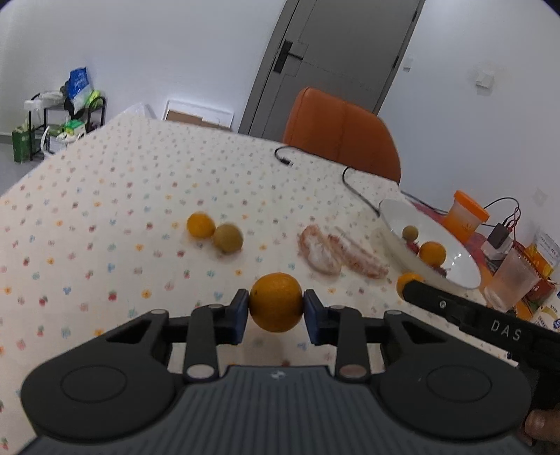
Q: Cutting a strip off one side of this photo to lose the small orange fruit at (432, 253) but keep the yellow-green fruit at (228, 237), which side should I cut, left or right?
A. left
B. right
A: B
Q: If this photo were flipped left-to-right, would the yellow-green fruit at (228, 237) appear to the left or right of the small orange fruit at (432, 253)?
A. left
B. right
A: B
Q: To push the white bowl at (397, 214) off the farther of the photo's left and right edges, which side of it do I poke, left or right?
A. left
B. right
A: B
